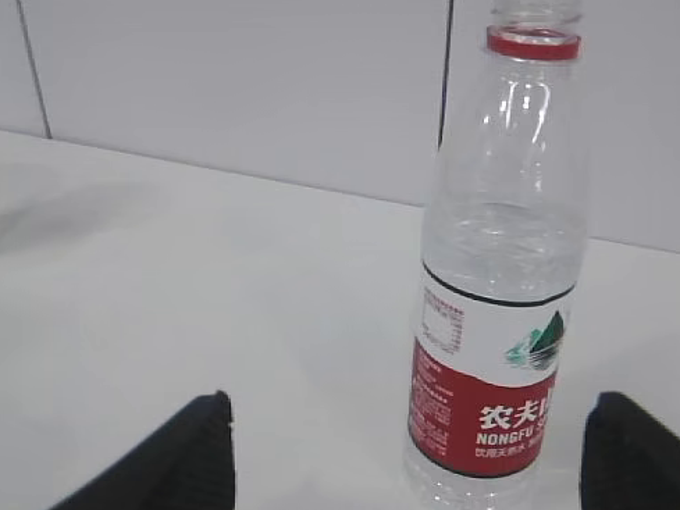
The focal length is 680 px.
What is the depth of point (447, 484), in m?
0.299
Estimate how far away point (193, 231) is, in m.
0.543
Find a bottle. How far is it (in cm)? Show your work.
Position in the image: (506, 216)
Edge pixels: (423, 242), (577, 273)
Span in the image = sqrt((577 - 423)^2 + (273 - 242)^2) = 157 px
True span ≈ 5.9 cm
Distance = focal length * true span / span in the image = 680 * 5.9 / 157 = 25.6 cm
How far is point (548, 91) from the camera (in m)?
0.225
